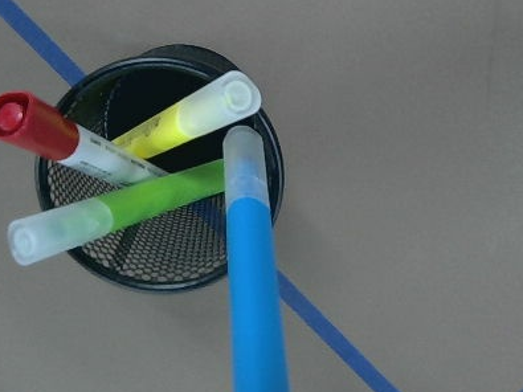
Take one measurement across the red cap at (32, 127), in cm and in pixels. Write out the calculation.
True size: about 1.5 cm
Edges: (24, 148), (43, 102)
Apparent size = sqrt((43 - 24)^2 + (148 - 102)^2) = 50 px
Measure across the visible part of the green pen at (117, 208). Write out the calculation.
True size: about 1.4 cm
Edges: (112, 192), (123, 227)
Apparent size = sqrt((123 - 112)^2 + (227 - 192)^2) = 37 px
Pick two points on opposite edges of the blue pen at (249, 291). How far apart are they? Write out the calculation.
True size: about 1.4 cm
Edges: (231, 293), (277, 288)
Apparent size = sqrt((277 - 231)^2 + (293 - 288)^2) = 46 px
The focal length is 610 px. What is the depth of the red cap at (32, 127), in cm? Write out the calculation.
Distance from the camera = focal length * true size / apparent size = 610 * 1.5 / 50 = 18.3 cm
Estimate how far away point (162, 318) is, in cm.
34.0
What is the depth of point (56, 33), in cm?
30.7
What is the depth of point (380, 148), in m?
0.315
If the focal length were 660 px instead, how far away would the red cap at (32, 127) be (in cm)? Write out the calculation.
Distance from the camera = focal length * true size / apparent size = 660 * 1.5 / 50 = 19.8 cm
